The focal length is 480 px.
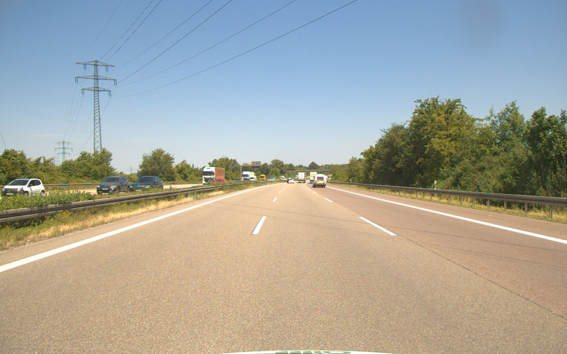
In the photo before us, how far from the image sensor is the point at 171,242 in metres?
10.9

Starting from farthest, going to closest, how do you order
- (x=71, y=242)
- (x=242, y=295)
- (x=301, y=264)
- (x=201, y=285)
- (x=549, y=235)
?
1. (x=549, y=235)
2. (x=71, y=242)
3. (x=301, y=264)
4. (x=201, y=285)
5. (x=242, y=295)

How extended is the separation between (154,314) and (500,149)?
114 ft

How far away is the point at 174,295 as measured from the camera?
6071mm

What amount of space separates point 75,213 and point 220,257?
29.4 ft

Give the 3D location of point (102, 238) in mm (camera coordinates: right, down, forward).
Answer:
(-4547, 1511, 11680)

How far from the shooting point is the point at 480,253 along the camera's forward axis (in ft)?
31.2

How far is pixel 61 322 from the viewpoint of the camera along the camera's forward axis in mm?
4992

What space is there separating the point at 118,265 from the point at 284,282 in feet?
10.3

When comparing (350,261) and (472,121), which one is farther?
(472,121)

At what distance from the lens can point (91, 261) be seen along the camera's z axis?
28.2 ft

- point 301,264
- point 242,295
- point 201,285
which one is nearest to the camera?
point 242,295

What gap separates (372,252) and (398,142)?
5308cm

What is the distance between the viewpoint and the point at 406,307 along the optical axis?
563 centimetres

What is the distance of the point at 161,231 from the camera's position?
13322 mm

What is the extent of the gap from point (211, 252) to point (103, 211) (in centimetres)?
1033

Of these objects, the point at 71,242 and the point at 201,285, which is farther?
the point at 71,242

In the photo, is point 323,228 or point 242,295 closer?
point 242,295

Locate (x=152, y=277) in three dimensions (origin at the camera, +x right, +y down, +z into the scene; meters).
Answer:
(-2.08, 1.50, 7.30)

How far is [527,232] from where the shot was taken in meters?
13.1

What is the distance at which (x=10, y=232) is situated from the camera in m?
11.3

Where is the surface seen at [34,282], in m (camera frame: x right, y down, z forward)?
(-3.66, 1.49, 6.87)

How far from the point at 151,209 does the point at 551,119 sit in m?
21.3
